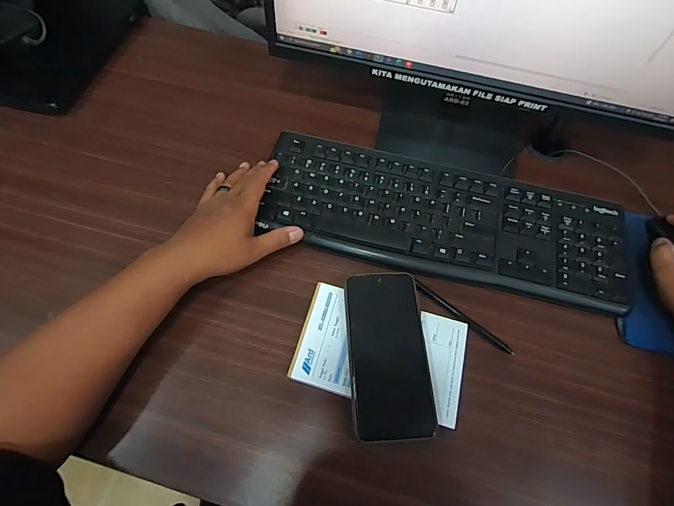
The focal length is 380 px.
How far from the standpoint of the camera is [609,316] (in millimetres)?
416

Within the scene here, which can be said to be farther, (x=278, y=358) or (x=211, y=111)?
(x=211, y=111)

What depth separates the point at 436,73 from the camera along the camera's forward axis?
44.9 cm

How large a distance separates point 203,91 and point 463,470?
0.58 metres

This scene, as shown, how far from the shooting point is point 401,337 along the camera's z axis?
386 mm

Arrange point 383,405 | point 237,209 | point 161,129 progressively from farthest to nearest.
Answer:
point 161,129, point 237,209, point 383,405

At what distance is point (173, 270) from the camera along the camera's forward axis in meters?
0.36

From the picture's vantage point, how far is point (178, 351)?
1.265ft

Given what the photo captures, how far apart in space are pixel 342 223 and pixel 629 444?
36.2 cm

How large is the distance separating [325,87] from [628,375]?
527mm

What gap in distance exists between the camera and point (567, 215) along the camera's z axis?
1.484 feet

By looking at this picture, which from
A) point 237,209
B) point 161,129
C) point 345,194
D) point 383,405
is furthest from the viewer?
point 161,129

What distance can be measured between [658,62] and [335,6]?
1.101ft

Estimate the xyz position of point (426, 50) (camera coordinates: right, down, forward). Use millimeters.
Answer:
(102, -232, 430)

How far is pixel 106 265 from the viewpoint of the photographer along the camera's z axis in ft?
1.40

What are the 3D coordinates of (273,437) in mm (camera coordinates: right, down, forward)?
(-59, 174, 353)

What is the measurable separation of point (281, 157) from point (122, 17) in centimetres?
38.4

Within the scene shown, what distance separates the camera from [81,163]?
1.565 ft

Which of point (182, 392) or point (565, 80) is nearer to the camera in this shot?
point (182, 392)

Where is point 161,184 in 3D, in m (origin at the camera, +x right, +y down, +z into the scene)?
(-0.219, -0.085, 0.469)

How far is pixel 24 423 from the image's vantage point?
11.34 inches

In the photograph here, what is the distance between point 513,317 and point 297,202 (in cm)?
27.5
